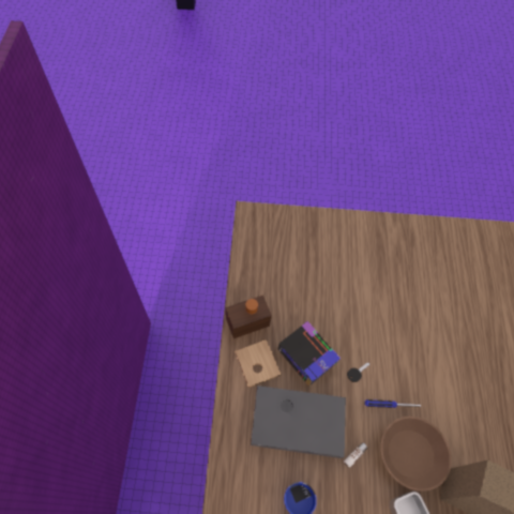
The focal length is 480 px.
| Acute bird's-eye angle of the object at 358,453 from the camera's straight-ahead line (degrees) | 43 |
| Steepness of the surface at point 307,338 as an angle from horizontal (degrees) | 0 |
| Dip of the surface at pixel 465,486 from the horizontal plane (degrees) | 90 |
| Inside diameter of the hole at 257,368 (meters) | 0.020 |
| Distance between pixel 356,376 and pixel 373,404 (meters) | 0.061 |
